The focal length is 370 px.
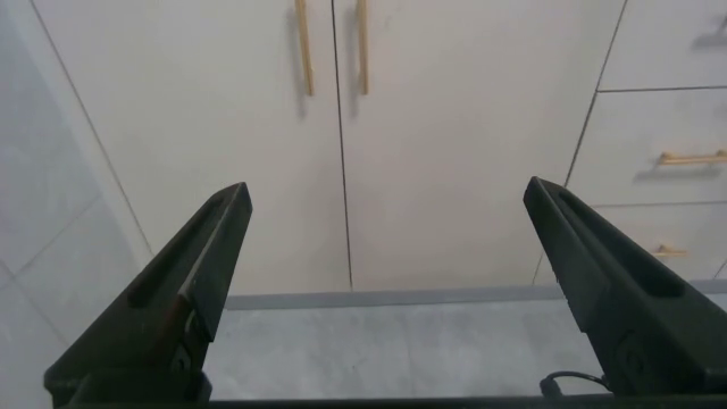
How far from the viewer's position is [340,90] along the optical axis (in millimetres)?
573

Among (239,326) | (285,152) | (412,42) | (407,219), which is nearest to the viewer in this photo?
(412,42)

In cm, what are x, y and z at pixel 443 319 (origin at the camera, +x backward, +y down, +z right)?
(-88.2, 26.4, 19.0)

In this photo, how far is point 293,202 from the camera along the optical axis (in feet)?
2.274

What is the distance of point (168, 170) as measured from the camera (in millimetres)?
647

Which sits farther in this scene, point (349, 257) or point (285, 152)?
point (349, 257)

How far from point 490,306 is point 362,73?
65.1 cm

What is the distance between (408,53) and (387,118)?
10.3cm

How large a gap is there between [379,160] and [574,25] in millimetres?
349

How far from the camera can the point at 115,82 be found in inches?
21.95

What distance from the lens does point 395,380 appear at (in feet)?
2.559

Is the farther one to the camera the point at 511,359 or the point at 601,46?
the point at 511,359

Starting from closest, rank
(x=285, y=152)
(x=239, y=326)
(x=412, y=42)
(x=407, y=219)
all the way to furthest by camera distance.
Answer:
(x=412, y=42)
(x=285, y=152)
(x=407, y=219)
(x=239, y=326)

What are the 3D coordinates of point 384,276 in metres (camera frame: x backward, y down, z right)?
(-0.812, 0.148, 0.045)

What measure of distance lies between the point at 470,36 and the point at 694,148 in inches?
18.28

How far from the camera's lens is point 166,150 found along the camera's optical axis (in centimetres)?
62.4

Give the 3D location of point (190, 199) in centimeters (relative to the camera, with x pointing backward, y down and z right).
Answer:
(-68.1, -1.8, -32.2)

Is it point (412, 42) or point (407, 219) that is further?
point (407, 219)

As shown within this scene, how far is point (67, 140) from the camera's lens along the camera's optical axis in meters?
0.591

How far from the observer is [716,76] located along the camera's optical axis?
0.573m

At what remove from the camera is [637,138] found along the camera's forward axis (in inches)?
24.78

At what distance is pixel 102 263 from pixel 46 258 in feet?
0.360

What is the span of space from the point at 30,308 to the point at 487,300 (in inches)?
34.70
